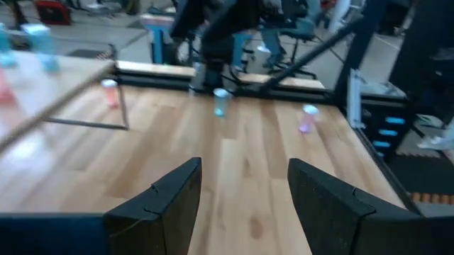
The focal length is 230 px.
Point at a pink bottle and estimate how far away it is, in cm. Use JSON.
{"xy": [109, 83], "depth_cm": 53.4}
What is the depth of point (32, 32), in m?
0.326
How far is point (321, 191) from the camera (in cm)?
7.7
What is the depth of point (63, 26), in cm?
399.8
